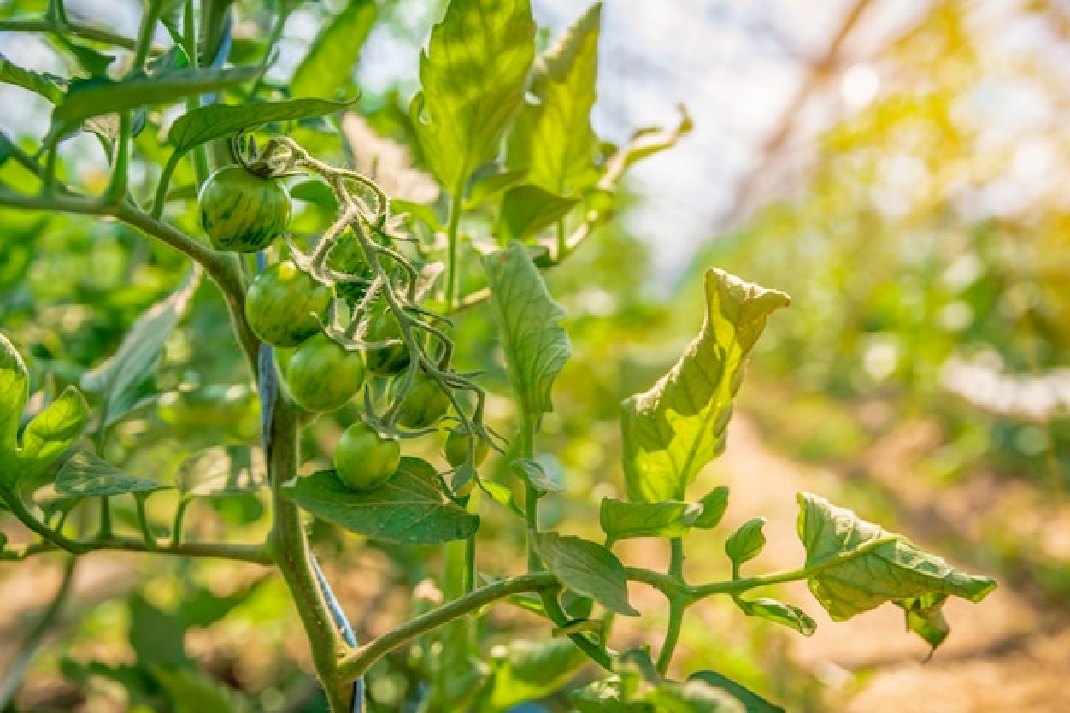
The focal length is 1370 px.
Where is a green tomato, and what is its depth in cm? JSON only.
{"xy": [243, 209], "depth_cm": 47.8}
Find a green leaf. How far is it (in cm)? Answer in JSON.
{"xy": [694, 394], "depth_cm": 53.3}
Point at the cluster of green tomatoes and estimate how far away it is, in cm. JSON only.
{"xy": [308, 339], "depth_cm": 48.4}
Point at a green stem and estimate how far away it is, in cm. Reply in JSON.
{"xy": [441, 619], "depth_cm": 50.0}
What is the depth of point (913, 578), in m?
0.484
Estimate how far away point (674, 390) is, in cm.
53.6
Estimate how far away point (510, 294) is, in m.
0.511
